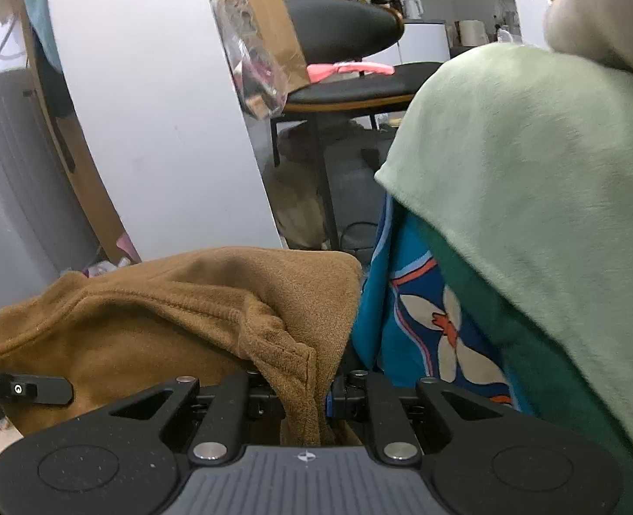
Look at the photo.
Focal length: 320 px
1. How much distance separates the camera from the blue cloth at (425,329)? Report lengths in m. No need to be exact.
0.30 m.
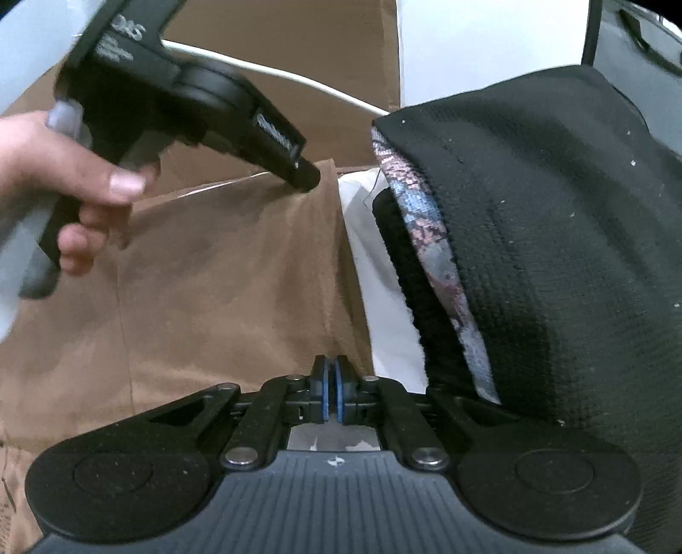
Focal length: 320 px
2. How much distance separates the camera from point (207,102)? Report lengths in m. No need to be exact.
0.10 m.
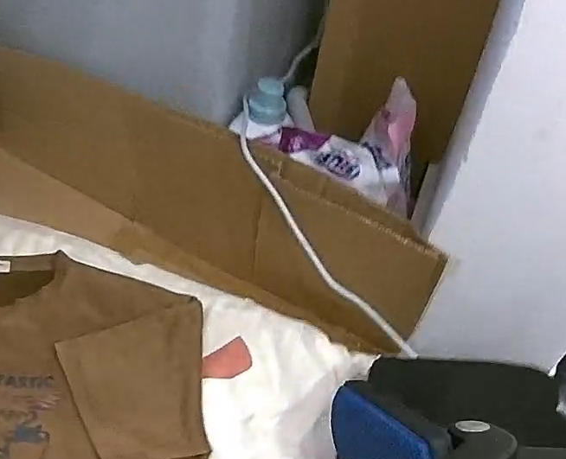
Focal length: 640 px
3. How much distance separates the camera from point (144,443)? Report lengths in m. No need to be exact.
0.72 m.
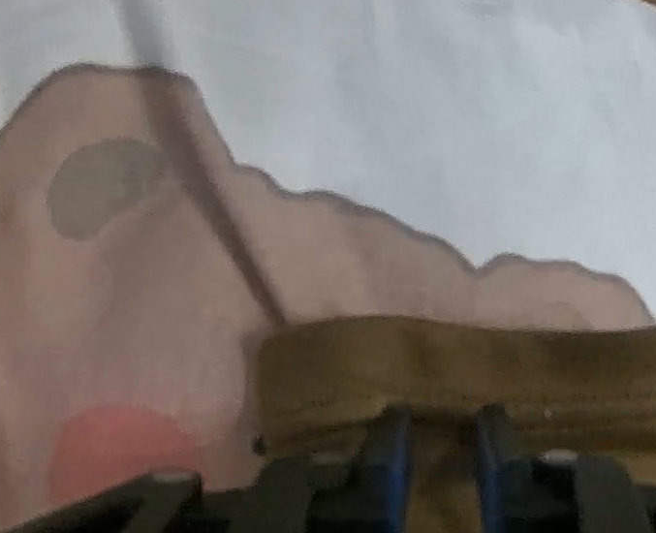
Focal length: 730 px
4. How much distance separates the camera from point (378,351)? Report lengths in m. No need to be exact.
0.16 m.
